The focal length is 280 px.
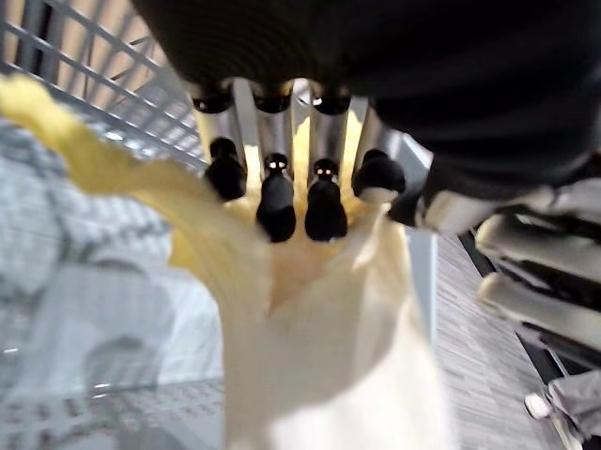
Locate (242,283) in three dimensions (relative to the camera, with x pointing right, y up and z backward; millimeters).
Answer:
(-24, -18, -103)

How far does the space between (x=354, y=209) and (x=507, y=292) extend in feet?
0.21

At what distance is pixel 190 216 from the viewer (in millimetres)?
95

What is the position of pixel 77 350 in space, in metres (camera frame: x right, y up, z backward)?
(-0.141, -0.071, -0.173)

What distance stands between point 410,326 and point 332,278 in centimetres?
3.9

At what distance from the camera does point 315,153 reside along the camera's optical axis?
103 millimetres

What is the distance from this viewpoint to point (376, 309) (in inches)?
4.36

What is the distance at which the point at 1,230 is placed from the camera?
159 millimetres

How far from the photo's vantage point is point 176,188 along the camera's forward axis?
0.10m

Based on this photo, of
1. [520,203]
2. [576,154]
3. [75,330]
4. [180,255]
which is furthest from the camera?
[75,330]

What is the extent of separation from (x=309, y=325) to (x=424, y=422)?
62mm

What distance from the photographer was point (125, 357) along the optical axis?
7.78 inches

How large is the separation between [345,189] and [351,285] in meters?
0.04

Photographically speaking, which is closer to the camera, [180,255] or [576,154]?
[576,154]

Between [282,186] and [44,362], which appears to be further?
[44,362]

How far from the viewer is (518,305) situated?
103 mm

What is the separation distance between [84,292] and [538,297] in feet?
0.80

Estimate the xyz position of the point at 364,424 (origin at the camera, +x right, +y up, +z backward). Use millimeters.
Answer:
(21, -70, -105)

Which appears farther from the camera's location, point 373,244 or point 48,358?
point 48,358

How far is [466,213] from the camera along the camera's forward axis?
79 millimetres

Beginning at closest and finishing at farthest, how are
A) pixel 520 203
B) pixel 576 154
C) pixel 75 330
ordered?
pixel 576 154, pixel 520 203, pixel 75 330

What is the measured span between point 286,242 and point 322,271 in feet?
0.06

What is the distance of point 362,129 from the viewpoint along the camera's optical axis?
0.309ft
